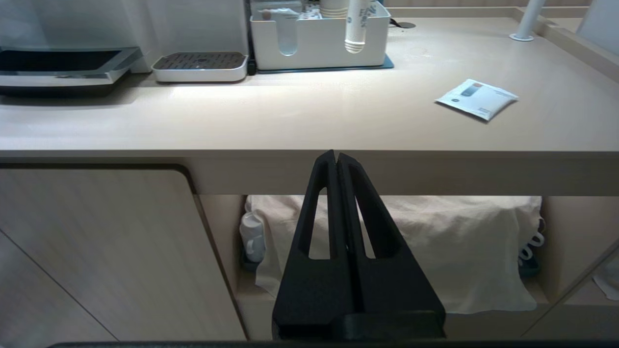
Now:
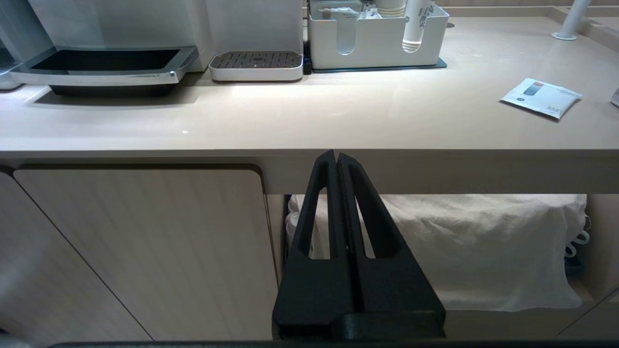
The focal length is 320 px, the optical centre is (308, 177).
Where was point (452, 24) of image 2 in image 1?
[414, 25]
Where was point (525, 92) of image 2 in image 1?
[463, 93]
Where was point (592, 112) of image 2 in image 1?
[525, 113]
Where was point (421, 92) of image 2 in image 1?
[359, 93]
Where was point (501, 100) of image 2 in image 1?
[436, 101]
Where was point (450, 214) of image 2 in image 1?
[403, 215]
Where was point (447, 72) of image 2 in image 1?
[394, 73]
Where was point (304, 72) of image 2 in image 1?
[248, 73]
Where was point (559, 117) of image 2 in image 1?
[489, 119]
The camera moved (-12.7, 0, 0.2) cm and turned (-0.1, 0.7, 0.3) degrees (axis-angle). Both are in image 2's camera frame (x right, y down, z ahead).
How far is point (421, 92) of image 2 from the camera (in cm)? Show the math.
Same point in image 1: (359, 93)
Lens distortion: small
Without the rotation = (359, 93) rotated by (0.1, -0.7, -0.3) degrees = (355, 92)
Disparity in x = 355 - 421 = -66 px
Pixels from centre = 355 - 308 = 47 px
Depth = (focal length * move right - pixels from centre * move ahead) / disparity = (320 * (-12.7) - 47 * 0.2) / (-66) = (-4064 - 9.4) / (-66) = -4073.4 / (-66) = 61.7 cm
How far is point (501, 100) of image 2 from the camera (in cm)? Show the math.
Same point in image 1: (436, 101)
Lens distortion: small
Without the rotation = (436, 101) rotated by (0.1, -0.7, -0.3) degrees = (431, 100)
Disparity in x = 431 - 501 = -70 px
Pixels from centre = 431 - 308 = 123 px
Depth = (focal length * move right - pixels from centre * move ahead) / disparity = (320 * (-12.7) - 123 * 0.2) / (-70) = (-4064 - 24.6) / (-70) = -4088.6 / (-70) = 58.4 cm
